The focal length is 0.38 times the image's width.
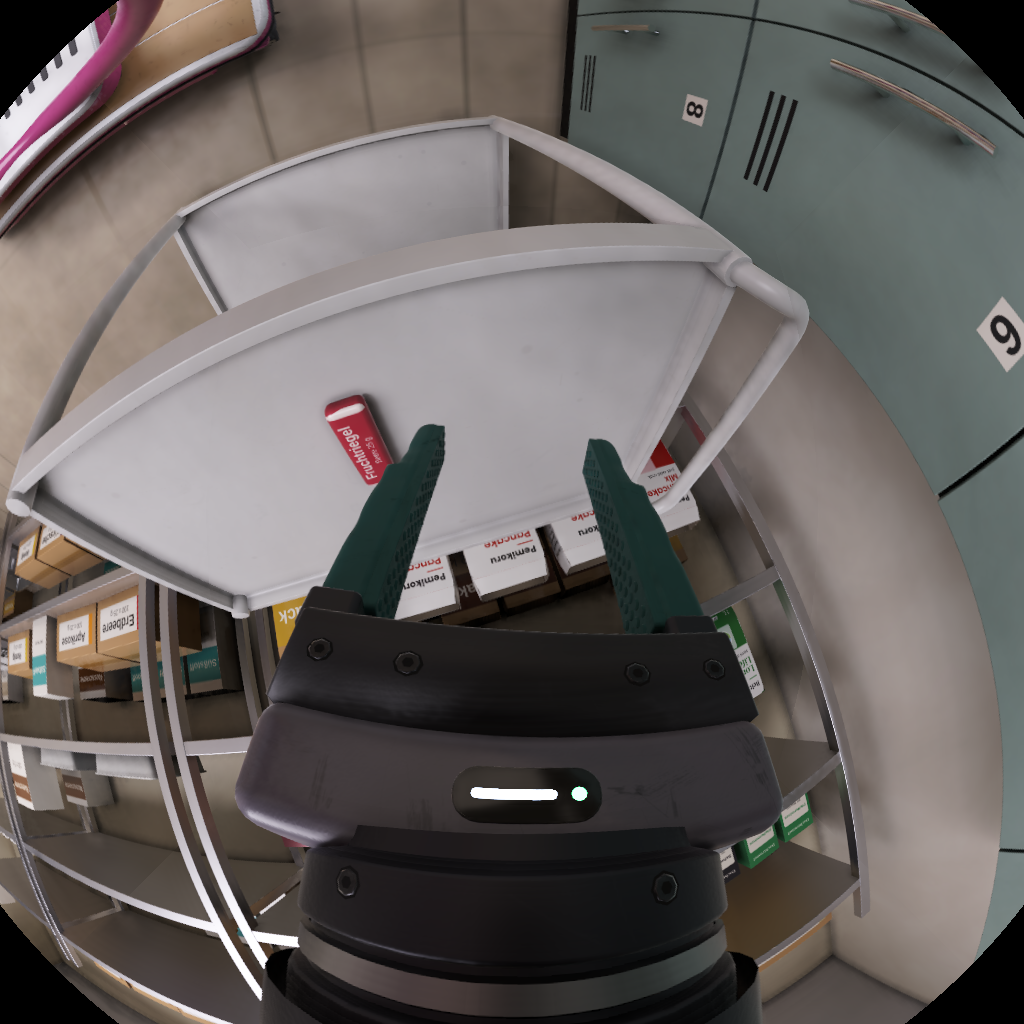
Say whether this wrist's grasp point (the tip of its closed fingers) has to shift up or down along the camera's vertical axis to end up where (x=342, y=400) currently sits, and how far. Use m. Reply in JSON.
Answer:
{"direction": "up", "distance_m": 0.052}

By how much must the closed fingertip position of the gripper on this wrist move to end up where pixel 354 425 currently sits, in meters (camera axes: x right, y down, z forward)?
(-0.118, -0.036, 0.100)

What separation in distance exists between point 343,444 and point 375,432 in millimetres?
27

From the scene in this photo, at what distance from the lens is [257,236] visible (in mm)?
493

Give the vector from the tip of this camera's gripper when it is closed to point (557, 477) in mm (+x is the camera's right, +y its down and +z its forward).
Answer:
(56, -16, 323)

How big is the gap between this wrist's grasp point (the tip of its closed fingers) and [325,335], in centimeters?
14.9

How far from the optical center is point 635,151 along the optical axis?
0.39 metres

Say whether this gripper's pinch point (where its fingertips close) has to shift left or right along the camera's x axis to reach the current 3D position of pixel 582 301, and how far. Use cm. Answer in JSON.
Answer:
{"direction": "right", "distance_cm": 4.9}

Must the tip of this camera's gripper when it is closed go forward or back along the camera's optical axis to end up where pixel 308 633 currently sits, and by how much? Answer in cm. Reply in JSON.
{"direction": "back", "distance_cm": 10.8}

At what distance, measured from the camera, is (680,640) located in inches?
2.51

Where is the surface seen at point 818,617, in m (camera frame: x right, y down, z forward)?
(0.733, 0.252, 0.705)

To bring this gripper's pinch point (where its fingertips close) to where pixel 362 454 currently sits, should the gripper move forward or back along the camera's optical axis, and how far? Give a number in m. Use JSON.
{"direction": "forward", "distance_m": 0.133}

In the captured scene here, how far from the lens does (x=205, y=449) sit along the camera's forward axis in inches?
9.36

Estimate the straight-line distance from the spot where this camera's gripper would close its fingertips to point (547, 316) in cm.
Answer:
14.4

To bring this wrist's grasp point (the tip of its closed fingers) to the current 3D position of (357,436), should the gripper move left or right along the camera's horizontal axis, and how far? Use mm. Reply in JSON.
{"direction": "left", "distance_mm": 120}

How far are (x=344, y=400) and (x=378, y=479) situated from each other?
9.8 centimetres

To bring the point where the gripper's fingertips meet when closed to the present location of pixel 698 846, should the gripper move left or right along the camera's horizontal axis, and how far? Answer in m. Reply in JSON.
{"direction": "right", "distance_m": 0.024}

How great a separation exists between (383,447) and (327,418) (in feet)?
0.20

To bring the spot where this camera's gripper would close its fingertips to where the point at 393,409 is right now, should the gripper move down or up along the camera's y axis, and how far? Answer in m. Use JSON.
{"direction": "up", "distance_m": 0.053}

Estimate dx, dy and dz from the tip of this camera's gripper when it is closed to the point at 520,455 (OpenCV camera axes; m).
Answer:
(0.008, -0.033, 0.247)
